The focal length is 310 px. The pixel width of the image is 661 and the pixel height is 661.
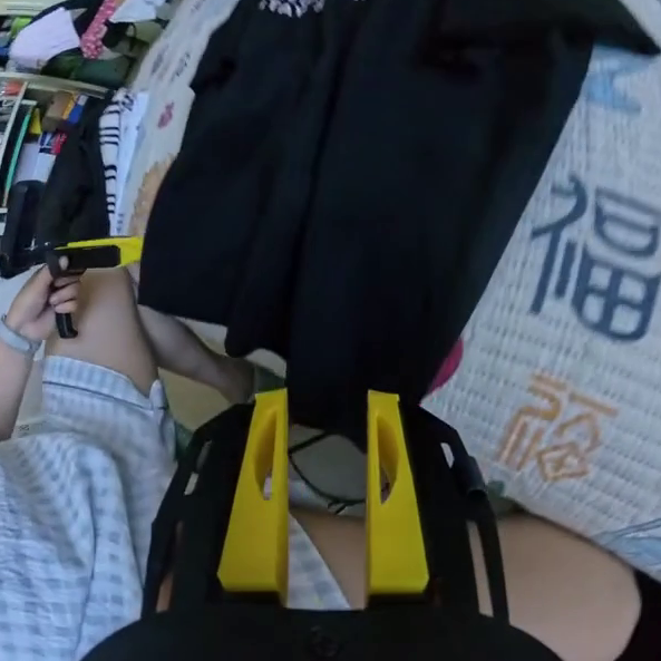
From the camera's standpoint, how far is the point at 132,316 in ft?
1.408

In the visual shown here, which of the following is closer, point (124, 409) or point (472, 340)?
point (472, 340)

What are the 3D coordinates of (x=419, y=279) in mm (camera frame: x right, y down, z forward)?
(49, -29, 170)

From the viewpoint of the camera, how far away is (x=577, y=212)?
0.128 m

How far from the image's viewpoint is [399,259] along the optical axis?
0.174m

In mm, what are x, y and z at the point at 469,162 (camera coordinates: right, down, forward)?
(74, -94, 152)

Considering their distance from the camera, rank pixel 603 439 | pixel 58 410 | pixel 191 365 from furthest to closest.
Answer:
1. pixel 191 365
2. pixel 58 410
3. pixel 603 439

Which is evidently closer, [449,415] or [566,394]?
[566,394]

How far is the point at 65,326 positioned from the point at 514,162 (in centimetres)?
47.9

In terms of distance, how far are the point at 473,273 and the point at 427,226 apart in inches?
1.41

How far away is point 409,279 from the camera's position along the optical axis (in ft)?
0.567

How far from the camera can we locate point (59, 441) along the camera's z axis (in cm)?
21.9

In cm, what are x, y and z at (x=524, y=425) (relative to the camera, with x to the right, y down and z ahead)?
(10.3, 4.5, 14.2)

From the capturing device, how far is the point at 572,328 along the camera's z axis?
12.9cm

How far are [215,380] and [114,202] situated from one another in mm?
391

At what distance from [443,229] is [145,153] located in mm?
496

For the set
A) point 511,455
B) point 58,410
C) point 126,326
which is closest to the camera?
point 511,455

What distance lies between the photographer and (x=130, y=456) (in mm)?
259

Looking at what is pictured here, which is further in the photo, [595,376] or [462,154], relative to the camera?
[462,154]

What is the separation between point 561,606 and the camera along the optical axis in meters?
0.103

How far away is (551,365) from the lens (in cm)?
13.4

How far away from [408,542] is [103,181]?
2.132 ft

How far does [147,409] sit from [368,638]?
353 mm
